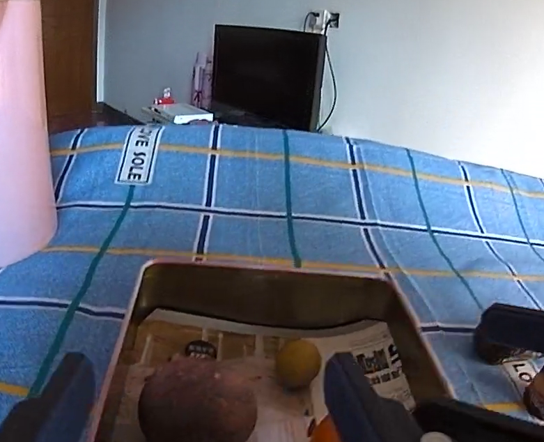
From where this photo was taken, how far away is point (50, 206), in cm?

33.1 centimetres

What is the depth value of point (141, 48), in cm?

323.8 centimetres

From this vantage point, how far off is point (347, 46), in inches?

66.5 inches

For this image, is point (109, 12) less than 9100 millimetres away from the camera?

yes

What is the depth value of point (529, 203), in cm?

50.1 centimetres

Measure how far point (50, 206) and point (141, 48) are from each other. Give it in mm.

3357 millimetres

